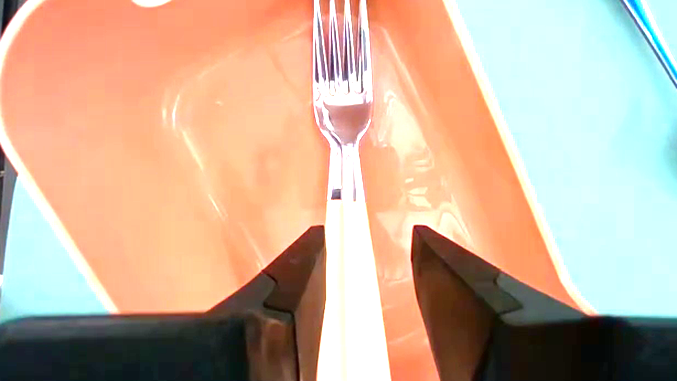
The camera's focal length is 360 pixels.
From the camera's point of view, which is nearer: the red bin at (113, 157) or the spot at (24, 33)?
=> The spot at (24, 33).
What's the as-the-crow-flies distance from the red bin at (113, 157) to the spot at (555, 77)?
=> 20.1 cm.
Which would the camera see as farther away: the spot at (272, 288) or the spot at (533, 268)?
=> The spot at (533, 268).
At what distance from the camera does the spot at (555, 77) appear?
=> 17.6 cm.
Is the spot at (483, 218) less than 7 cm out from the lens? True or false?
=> False.
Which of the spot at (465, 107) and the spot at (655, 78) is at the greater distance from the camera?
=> The spot at (655, 78).
